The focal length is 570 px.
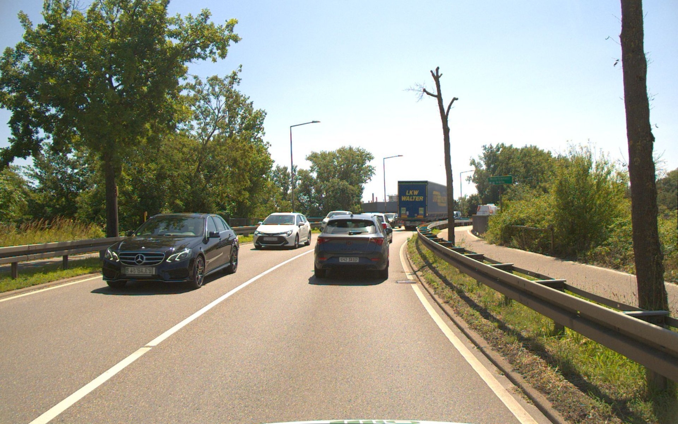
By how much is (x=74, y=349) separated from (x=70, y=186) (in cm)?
3281

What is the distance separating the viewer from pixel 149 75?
17731 millimetres

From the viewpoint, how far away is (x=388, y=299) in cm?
987

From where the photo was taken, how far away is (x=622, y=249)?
42.1ft

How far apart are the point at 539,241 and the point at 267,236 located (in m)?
10.6

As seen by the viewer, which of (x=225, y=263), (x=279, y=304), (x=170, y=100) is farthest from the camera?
(x=170, y=100)

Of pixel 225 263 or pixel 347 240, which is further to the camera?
pixel 225 263

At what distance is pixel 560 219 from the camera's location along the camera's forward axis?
1596 centimetres

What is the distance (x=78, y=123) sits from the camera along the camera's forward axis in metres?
18.3

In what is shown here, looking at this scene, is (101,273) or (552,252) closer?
(101,273)

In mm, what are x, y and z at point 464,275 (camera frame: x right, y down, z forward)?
(2387, 1273, 11316)

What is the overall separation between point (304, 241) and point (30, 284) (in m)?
14.7

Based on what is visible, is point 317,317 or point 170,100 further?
point 170,100

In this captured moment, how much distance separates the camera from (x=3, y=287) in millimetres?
10374

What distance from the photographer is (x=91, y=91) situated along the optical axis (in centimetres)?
1630

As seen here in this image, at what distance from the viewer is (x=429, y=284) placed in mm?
11582

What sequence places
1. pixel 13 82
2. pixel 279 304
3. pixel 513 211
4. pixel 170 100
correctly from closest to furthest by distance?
pixel 279 304
pixel 13 82
pixel 170 100
pixel 513 211

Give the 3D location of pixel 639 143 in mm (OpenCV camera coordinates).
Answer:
(2818, -593, 5445)

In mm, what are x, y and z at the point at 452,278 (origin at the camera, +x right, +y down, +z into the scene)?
(2141, 1315, 11284)

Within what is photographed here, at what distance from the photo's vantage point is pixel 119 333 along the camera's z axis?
23.8 feet

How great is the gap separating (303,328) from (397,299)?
9.85 feet

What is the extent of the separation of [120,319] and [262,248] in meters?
15.4

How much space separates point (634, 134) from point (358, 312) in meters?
4.66
